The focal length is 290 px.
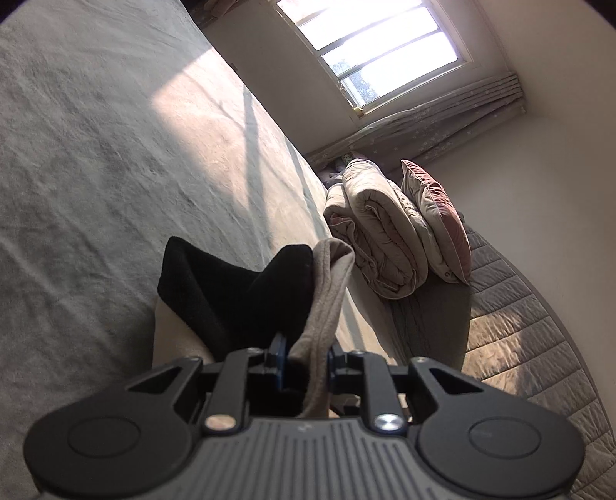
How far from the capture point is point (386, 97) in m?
2.16

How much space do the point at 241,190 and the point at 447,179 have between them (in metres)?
2.09

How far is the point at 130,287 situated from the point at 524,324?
4.034 feet

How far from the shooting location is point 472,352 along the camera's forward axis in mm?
906

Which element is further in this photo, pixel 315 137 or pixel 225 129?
pixel 315 137

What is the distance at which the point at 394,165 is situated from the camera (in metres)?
2.35

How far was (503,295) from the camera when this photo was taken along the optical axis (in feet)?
3.37

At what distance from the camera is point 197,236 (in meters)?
0.32

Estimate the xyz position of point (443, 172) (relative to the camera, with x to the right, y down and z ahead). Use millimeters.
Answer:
(1192, -840, 2151)

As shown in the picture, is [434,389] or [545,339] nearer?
[434,389]

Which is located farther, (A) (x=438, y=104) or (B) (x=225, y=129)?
(A) (x=438, y=104)

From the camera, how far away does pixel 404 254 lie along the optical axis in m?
1.10

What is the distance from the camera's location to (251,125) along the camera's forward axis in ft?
2.69

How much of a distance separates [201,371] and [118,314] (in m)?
0.14

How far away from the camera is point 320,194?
1264 millimetres

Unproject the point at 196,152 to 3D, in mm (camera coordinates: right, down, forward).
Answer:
(-178, -195, 423)

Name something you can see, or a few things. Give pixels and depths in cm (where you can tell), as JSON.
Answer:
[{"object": "garment", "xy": [327, 292]}, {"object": "sunlit window", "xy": [381, 50]}, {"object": "rolled duvet", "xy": [381, 235], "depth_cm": 105.8}, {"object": "pillow", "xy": [439, 215], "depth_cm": 100.1}]

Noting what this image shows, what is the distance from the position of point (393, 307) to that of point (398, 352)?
315 millimetres
